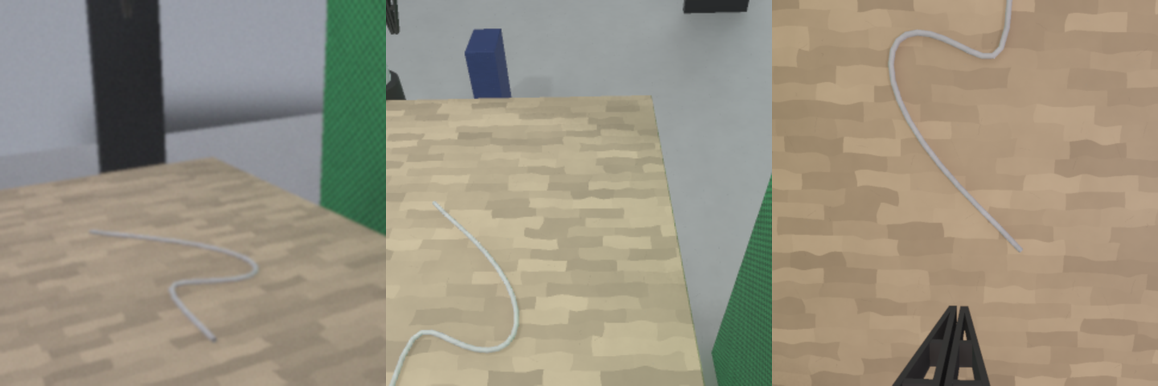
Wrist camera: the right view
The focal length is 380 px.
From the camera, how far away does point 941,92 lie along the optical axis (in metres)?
0.372

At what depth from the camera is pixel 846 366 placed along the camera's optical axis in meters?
0.422

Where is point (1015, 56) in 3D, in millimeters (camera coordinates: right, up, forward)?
(49, 132, 363)

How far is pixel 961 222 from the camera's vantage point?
39.0 cm

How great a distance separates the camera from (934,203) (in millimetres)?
389

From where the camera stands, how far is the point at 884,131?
381mm

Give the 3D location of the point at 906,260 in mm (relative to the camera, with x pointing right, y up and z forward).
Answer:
(-61, -70, 400)

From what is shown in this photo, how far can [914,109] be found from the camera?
376mm

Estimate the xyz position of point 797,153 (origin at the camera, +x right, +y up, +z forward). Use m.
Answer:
(-0.168, 0.040, 0.389)

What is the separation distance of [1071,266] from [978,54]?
0.765ft

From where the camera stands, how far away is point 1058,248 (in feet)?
1.276

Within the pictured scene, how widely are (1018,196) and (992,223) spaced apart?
0.039 meters

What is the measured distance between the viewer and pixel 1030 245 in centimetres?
39.0

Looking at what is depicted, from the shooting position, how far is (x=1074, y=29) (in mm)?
356

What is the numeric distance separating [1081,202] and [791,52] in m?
0.322
